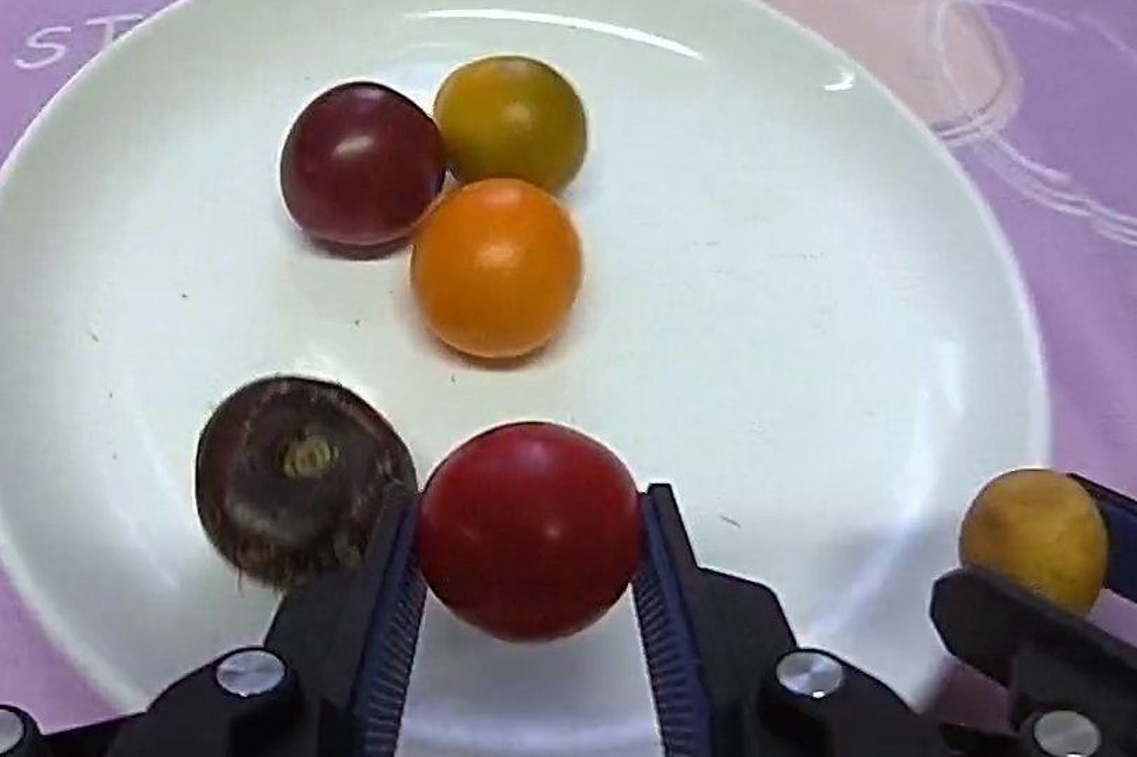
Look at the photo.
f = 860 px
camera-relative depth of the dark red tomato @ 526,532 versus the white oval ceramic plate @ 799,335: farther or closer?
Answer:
closer
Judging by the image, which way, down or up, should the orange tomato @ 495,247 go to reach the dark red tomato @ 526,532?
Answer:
down
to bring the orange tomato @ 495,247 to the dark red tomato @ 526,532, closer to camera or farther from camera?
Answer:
closer
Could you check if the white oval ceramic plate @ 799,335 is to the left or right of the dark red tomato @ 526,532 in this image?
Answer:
right
